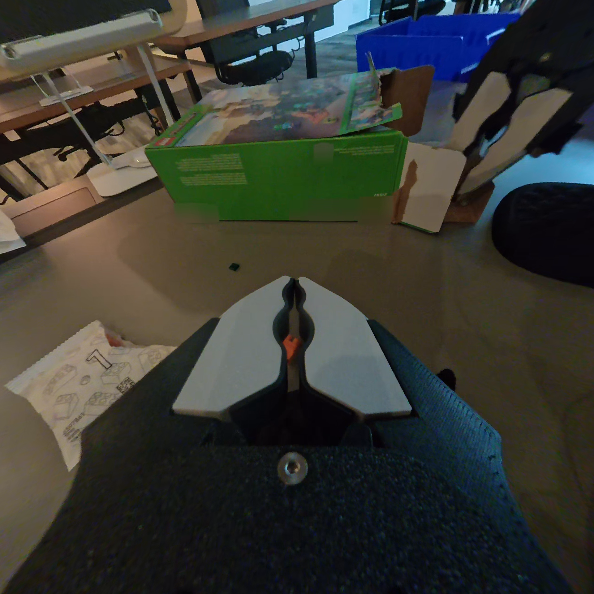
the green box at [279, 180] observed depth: 0.263 metres
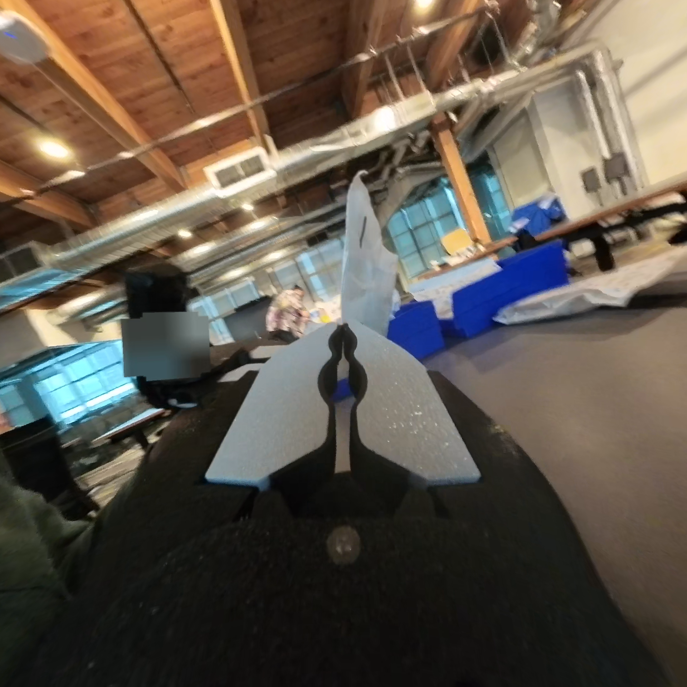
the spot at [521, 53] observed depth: 3.450 metres
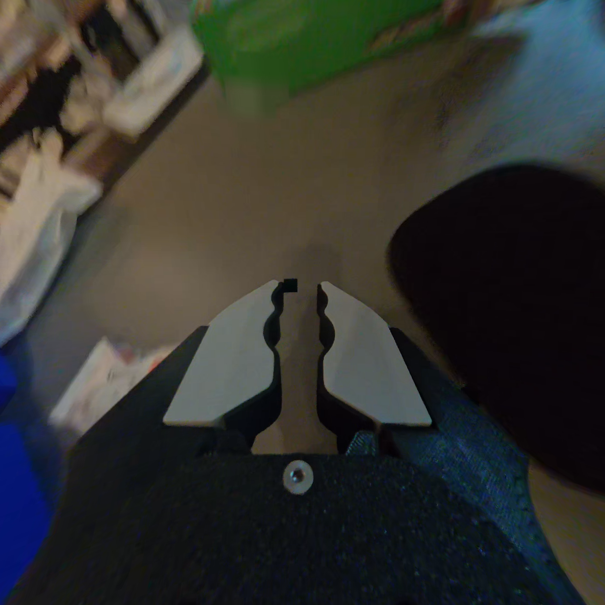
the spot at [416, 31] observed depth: 0.252 metres
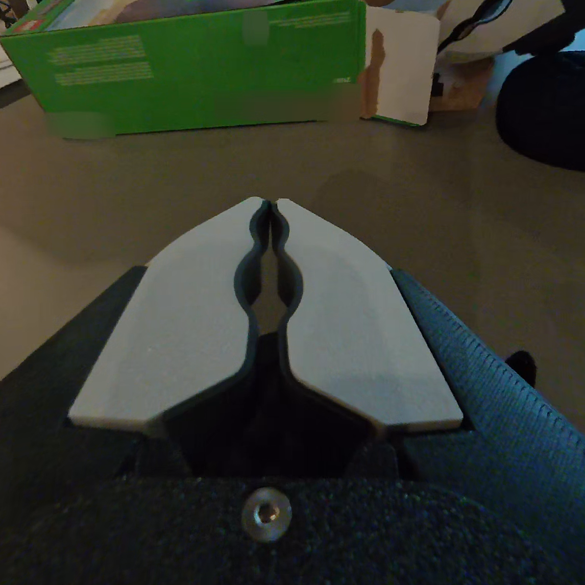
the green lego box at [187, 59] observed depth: 0.274 metres
